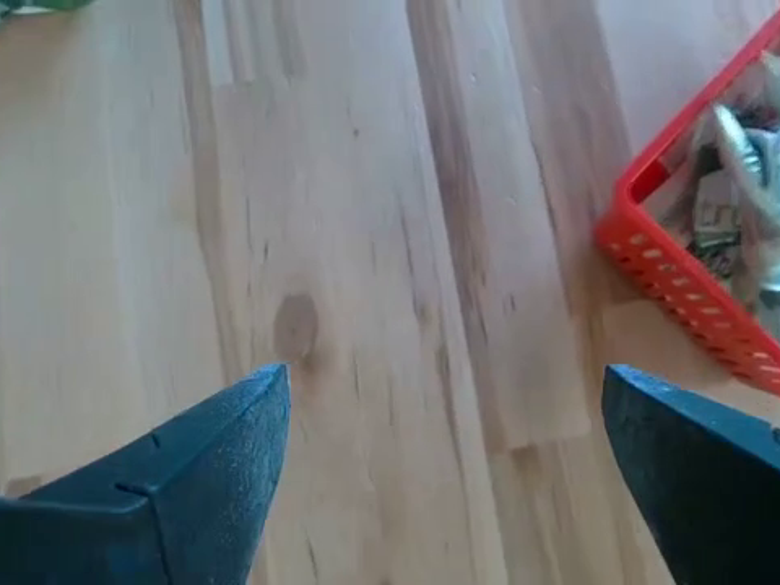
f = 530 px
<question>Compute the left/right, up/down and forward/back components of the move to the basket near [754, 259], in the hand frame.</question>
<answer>10.9 cm right, 0.4 cm up and 7.6 cm forward</answer>
